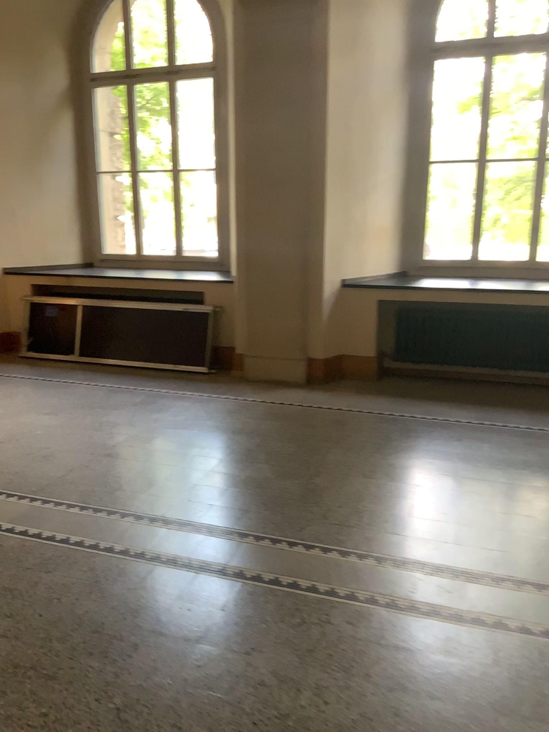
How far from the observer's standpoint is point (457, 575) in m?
2.58

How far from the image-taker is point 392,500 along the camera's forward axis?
10.7ft

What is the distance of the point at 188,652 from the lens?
212 cm

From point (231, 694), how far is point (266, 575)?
668 mm

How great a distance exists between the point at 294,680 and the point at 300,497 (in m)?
1.35

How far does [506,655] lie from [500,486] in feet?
4.70

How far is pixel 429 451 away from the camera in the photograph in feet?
12.9

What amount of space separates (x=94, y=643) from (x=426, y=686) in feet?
3.74

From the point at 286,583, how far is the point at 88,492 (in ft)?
4.49

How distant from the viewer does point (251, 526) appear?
9.84ft

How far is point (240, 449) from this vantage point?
401 cm

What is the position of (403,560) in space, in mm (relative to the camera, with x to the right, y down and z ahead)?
(572, 892, 2693)

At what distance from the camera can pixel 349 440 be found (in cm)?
416

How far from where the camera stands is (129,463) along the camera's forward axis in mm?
3752

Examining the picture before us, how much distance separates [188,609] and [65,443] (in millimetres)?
2048

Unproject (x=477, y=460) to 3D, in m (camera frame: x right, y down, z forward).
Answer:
(1.27, 0.64, 3.79)

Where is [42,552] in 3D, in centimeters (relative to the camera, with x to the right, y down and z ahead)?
(-104, 87, 275)

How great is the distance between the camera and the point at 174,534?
291cm
